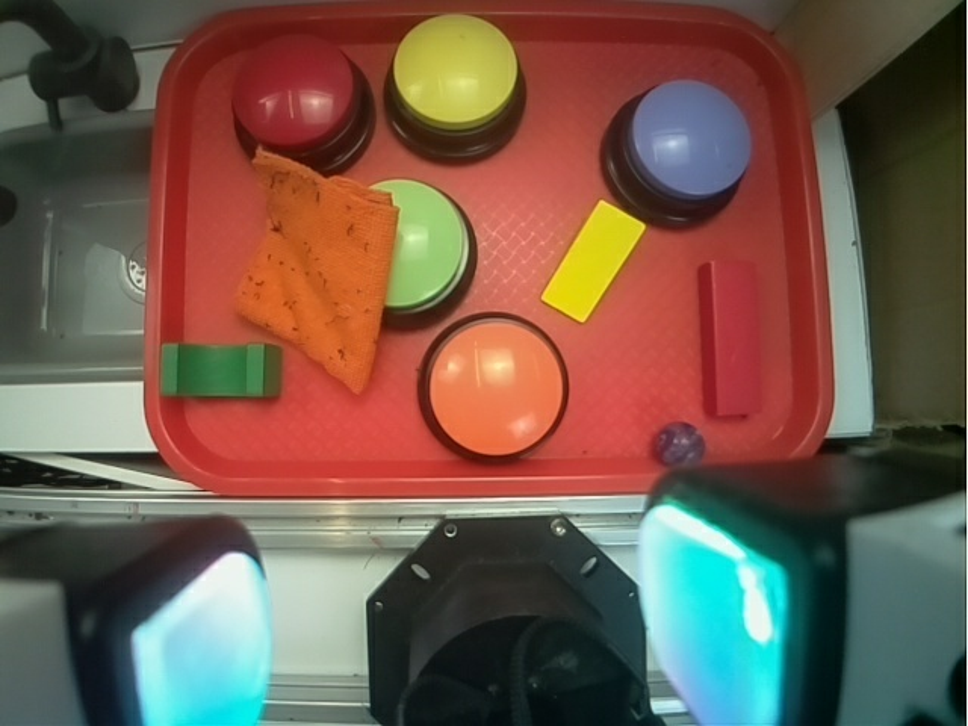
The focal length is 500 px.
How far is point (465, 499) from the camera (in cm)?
28.8
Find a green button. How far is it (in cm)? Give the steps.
Position in the image: (427, 245)
Endpoints: (419, 182), (432, 307)
Span in pixels = sqrt((432 - 419)**2 + (307 - 182)**2) = 126 px
Physical span ~ 6.9 cm
Depth = focal length * physical span / span in pixels = 500 * 6.9 / 126 = 27.4 cm
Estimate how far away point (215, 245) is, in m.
0.302
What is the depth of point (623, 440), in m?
0.296
